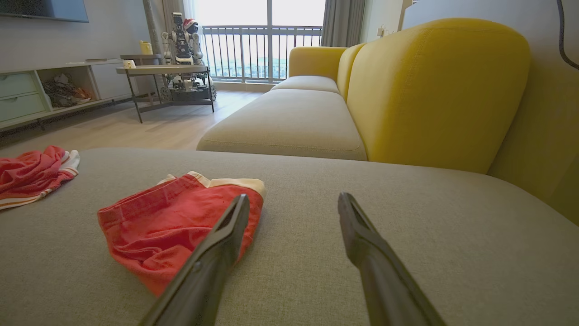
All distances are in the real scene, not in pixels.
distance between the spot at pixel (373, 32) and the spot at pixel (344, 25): 952 millimetres.
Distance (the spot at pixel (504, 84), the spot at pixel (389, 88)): 237 millimetres.
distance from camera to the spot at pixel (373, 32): 2117 millimetres.
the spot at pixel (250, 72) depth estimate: 3474 millimetres.
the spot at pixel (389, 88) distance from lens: 587 millimetres.
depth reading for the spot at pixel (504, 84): 466 millimetres.
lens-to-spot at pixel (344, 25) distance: 2894 millimetres.
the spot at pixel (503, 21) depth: 562 millimetres.
